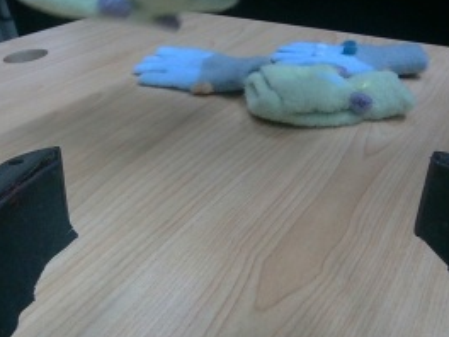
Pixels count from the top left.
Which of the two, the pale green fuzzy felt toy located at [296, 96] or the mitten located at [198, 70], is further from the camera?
The mitten lies farther out.
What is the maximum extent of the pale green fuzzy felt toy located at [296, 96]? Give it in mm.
It's about 119 mm long.
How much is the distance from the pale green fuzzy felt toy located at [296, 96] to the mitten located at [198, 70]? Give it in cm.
About 11.0 cm, straight-line.
